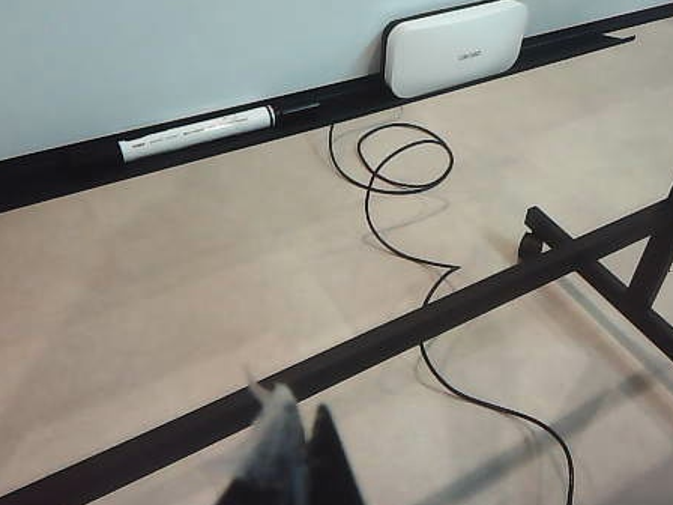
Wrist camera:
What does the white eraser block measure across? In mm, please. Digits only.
61
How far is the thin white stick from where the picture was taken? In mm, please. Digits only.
470
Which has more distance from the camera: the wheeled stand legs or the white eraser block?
wheeled stand legs
